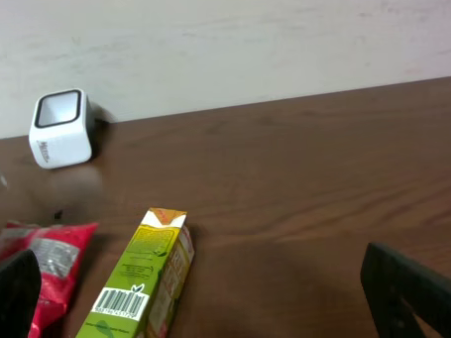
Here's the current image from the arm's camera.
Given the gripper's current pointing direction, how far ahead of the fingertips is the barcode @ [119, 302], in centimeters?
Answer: 8.5
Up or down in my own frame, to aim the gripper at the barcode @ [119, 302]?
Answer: down
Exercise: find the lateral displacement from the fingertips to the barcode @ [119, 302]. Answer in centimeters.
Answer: left: 5.1
